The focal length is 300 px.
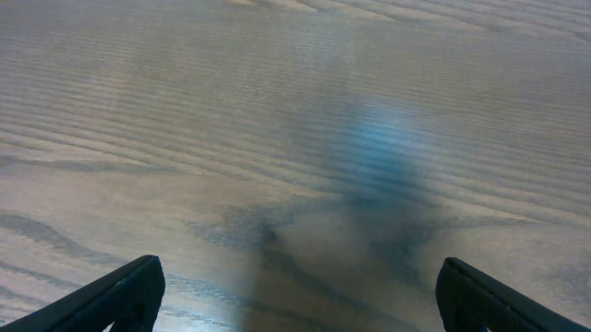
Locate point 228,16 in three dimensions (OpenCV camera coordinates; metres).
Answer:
(-0.065, -0.140, 0.278)

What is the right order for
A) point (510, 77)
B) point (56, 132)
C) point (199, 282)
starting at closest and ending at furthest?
point (199, 282), point (56, 132), point (510, 77)

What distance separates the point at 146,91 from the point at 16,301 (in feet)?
0.526

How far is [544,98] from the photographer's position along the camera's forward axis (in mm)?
241

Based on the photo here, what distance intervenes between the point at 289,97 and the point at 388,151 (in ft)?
0.287

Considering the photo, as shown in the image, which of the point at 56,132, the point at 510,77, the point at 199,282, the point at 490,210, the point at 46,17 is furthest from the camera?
the point at 46,17

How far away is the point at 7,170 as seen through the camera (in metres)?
0.211

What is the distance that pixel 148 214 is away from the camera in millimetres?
198

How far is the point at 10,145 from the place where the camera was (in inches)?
8.61

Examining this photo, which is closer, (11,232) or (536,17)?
(11,232)

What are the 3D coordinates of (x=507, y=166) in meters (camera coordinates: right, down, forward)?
(0.151, 0.000, 0.215)

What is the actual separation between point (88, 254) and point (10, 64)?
0.190 metres

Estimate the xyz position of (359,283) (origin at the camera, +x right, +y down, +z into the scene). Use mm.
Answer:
(37, 71, 181)

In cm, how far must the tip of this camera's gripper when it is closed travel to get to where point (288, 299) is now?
9.4

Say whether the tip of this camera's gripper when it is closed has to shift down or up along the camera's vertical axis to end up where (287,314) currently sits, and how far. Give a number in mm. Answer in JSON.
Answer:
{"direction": "down", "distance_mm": 53}

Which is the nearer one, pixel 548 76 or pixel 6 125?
pixel 6 125

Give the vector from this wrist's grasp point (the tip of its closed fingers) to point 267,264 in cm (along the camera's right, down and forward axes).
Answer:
(-1.8, 2.7, 9.1)

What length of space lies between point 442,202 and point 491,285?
0.140 meters

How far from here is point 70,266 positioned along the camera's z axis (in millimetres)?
184

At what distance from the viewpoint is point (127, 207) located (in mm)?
200

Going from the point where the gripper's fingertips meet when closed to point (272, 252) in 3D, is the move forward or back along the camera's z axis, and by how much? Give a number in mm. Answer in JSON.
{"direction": "forward", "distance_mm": 94}

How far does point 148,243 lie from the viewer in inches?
7.50

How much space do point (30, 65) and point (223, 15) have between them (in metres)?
0.169

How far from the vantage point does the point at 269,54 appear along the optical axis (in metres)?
0.258

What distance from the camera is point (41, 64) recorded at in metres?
0.251

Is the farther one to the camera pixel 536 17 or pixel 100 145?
pixel 536 17

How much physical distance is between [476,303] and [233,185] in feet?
0.529
